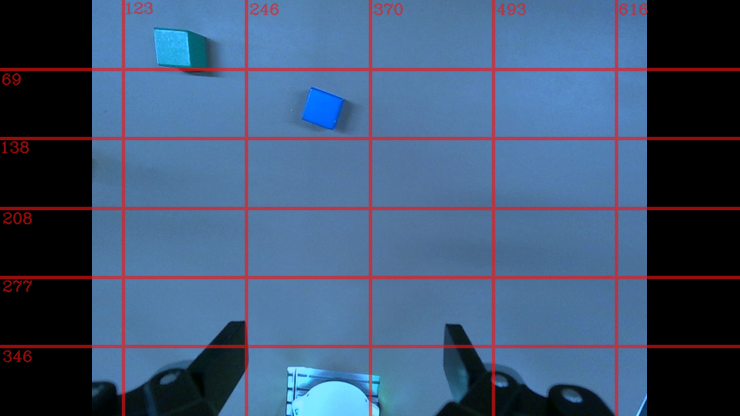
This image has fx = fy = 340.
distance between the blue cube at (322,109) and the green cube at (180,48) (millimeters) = 217
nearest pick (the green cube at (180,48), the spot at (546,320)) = green cube at (180,48)
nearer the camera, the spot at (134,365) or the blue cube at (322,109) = blue cube at (322,109)
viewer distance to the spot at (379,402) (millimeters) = 732
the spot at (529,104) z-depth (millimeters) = 543
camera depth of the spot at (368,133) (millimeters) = 559
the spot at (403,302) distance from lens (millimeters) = 655
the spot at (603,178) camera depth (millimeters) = 579
